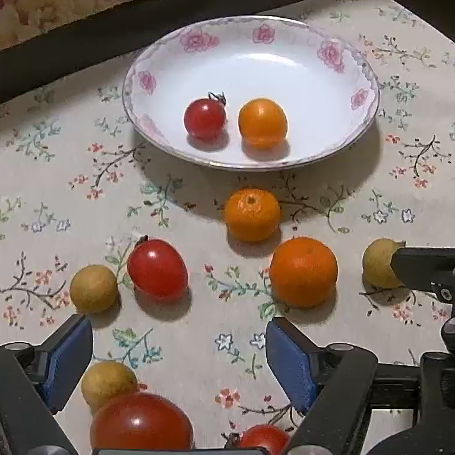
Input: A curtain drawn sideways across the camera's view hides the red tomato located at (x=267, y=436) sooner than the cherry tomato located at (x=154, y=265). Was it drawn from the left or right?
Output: right
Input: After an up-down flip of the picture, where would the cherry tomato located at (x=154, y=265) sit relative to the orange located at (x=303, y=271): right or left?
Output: left
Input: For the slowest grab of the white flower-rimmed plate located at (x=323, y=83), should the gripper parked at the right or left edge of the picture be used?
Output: left
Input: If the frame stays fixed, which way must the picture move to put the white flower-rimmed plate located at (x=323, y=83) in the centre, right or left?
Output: left
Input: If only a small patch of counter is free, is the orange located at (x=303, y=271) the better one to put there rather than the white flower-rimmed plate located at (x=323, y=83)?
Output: yes
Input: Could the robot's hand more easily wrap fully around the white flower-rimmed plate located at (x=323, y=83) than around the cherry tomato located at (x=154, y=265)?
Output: no
